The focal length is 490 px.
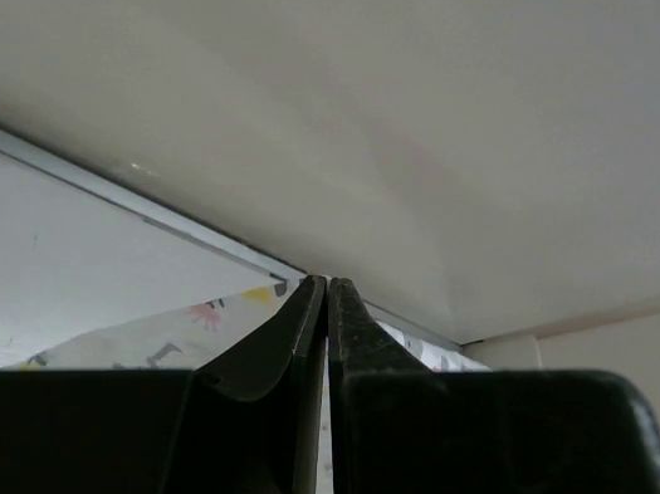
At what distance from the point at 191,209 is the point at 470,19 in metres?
0.393

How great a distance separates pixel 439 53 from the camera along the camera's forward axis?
37.6 cm

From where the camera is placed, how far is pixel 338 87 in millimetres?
416

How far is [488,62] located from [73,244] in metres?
0.421

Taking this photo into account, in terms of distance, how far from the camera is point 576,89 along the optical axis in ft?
1.311

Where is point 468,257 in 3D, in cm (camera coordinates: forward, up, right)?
(68.9, -1.4, 19.5)

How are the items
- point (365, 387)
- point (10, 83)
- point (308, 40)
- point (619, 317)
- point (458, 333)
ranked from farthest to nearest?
point (458, 333) > point (619, 317) > point (10, 83) > point (308, 40) > point (365, 387)

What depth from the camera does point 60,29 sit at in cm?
37.7

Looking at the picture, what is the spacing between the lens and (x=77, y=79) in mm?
422

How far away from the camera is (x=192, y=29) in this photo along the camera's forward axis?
36.9cm

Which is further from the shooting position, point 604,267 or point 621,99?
point 604,267

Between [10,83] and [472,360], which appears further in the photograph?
[472,360]

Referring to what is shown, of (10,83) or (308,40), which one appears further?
(10,83)

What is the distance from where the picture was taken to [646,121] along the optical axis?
42.7 centimetres

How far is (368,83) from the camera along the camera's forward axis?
1.342 feet

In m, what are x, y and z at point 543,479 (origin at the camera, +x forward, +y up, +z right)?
(0.030, -0.014, 0.013)

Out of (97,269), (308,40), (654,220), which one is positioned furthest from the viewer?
(654,220)

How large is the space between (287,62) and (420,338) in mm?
671

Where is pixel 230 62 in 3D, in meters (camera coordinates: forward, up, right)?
(0.397, 0.150, -0.080)

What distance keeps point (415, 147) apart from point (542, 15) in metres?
0.172

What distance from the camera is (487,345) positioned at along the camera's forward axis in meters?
1.045

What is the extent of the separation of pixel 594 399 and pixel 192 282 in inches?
22.94
